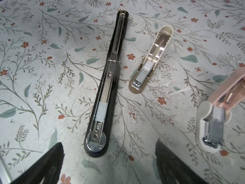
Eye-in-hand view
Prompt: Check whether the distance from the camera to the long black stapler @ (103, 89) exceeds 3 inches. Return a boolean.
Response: True

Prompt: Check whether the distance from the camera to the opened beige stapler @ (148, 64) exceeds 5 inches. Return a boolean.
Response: True

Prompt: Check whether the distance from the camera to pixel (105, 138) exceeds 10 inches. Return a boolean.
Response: False

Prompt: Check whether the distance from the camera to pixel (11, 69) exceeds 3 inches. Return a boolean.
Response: True

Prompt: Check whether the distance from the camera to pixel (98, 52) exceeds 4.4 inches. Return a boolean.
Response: True

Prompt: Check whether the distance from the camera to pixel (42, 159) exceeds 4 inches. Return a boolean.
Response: False

